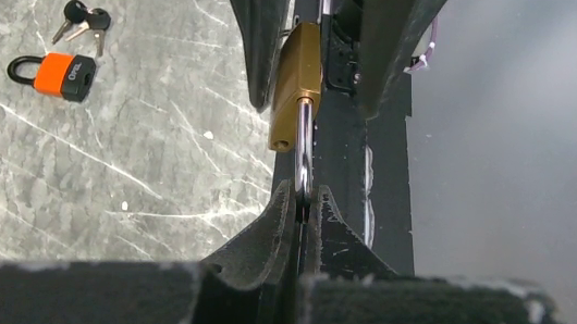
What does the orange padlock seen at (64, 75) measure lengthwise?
~7.5 centimetres
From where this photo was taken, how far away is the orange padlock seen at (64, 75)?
~40.6 centimetres
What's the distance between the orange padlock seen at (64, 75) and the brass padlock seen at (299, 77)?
~36.6 centimetres
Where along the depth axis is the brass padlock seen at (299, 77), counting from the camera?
~13.5 centimetres
